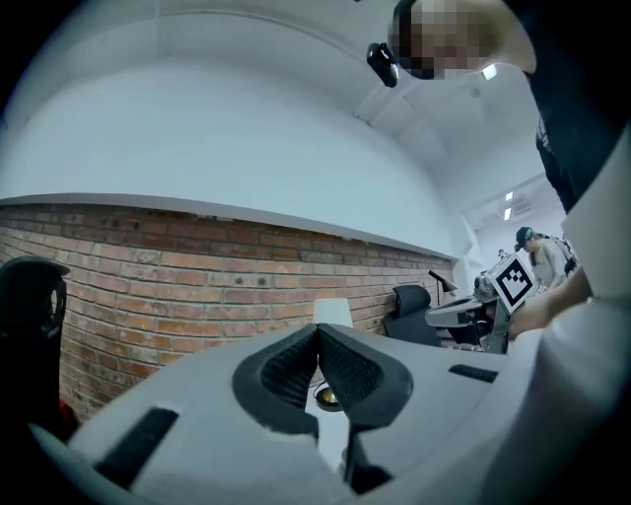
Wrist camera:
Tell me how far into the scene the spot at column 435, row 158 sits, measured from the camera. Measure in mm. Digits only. 1980
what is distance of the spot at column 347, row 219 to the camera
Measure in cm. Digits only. 68.0
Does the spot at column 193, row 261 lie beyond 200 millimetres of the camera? yes
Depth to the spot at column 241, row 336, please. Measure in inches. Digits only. 18.3
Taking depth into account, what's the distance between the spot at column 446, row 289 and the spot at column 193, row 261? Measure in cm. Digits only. 171.7
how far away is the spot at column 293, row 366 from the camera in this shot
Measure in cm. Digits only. 7.9
